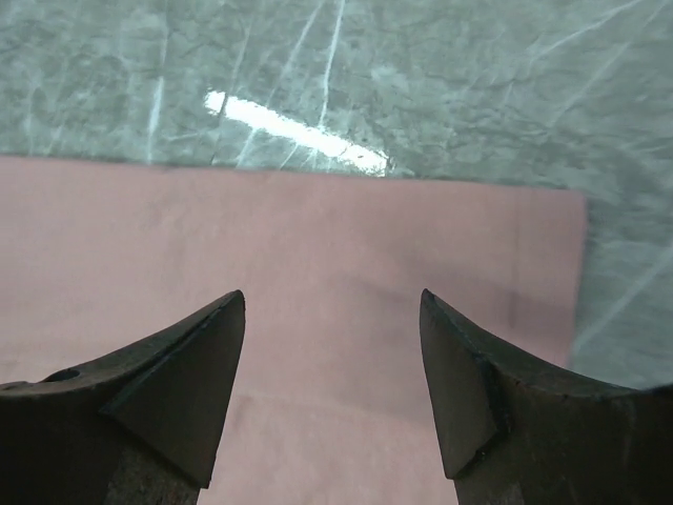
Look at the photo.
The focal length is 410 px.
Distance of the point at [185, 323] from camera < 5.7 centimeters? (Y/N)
N.
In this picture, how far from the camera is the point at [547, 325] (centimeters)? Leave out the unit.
19.9
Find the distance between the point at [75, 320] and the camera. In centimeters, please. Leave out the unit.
27.2
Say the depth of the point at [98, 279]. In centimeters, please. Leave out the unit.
26.2
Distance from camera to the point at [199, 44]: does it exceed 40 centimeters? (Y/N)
N.
